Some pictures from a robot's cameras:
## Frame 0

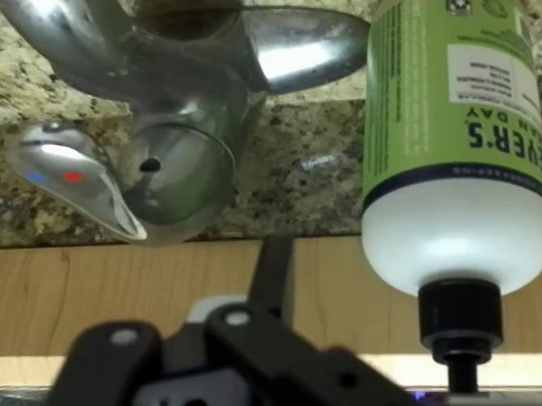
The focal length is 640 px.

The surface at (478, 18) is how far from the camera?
Its depth is about 9.4in.
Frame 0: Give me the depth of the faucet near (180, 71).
Somewhere near 9.8in.
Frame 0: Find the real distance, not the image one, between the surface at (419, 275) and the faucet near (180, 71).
It comes to 4.7in.
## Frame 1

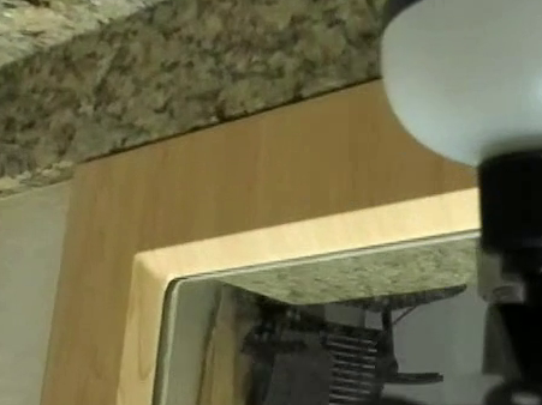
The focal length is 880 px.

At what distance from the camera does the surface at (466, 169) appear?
12.7in from the camera.
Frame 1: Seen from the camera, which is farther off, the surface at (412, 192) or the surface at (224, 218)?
The surface at (224, 218), I'd say.
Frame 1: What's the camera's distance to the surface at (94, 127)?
Roughly 18.8in from the viewpoint.
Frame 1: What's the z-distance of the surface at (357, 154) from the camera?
Looks like 14.2in.
